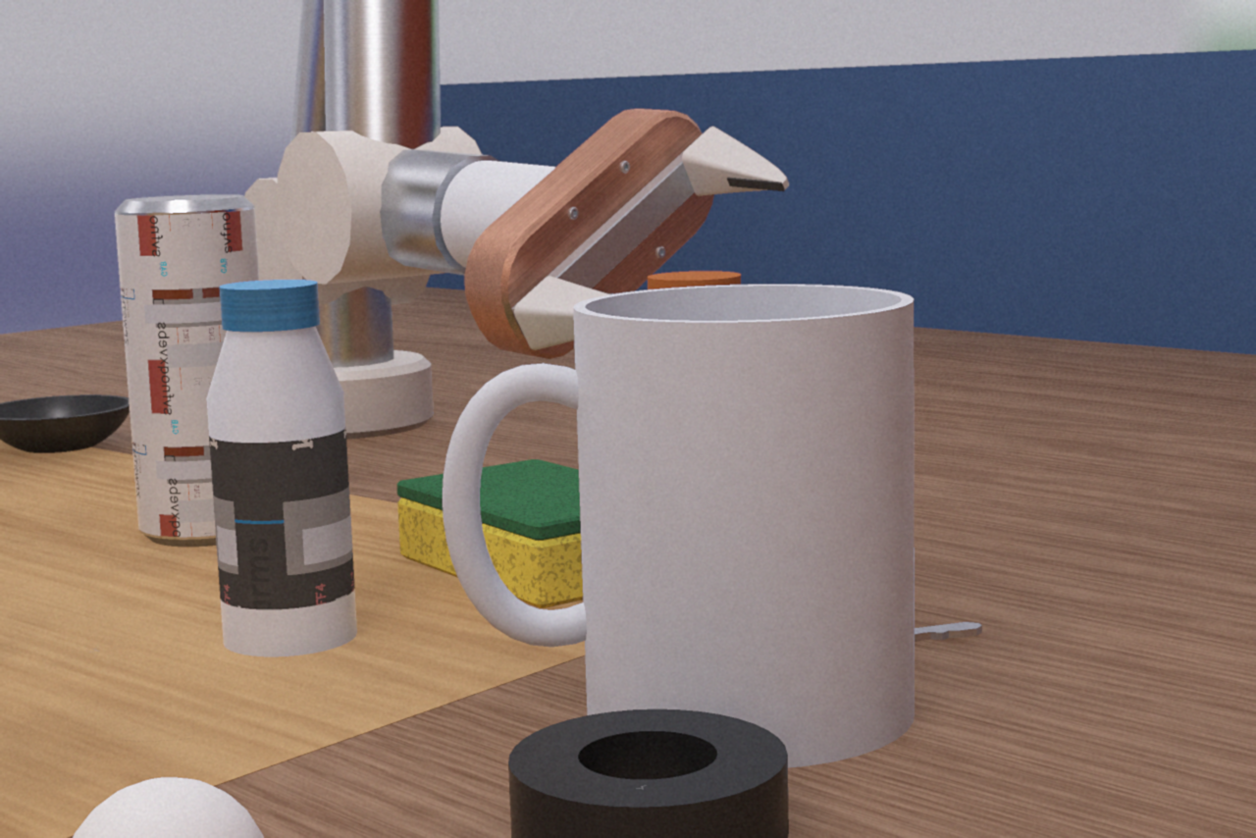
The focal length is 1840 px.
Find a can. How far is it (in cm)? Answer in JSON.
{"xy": [178, 347], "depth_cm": 70.0}
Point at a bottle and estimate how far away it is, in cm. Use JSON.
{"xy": [280, 476], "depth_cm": 56.1}
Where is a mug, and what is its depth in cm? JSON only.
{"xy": [728, 508], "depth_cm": 45.2}
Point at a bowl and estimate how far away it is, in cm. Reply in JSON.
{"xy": [61, 428], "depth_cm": 91.0}
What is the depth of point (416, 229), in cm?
82.4
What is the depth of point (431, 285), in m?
1.725
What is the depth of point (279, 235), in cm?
93.6
